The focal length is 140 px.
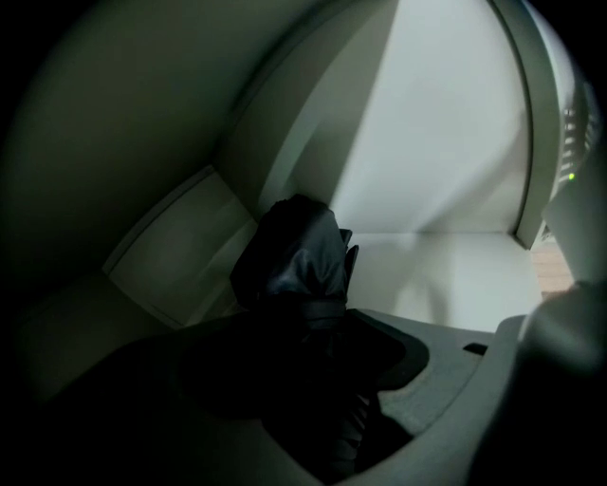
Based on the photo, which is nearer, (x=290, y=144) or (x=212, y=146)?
(x=290, y=144)

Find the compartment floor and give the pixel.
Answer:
(446, 276)

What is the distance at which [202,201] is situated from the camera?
9.49 inches

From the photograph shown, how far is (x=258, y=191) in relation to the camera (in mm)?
229

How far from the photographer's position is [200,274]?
24.4 cm

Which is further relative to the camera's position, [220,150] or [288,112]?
[220,150]

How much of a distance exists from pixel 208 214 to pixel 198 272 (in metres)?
0.116

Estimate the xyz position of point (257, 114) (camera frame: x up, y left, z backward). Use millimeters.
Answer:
(139, 51, -121)

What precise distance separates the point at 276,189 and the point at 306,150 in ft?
0.277

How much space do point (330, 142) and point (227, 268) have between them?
0.954ft

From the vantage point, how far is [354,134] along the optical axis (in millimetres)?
96

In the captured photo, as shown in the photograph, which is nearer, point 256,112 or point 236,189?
point 256,112

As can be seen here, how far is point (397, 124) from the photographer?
0.246 feet

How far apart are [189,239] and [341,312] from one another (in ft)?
0.930

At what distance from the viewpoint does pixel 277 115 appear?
0.371 feet

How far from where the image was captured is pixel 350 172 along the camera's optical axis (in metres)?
0.125

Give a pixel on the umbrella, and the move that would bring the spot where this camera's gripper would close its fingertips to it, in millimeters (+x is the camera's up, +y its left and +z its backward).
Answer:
(295, 261), offset (40, 14, 9)

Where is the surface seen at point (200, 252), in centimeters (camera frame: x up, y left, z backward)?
(-2.1, 20.2, -24.4)

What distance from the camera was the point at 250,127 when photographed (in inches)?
5.46
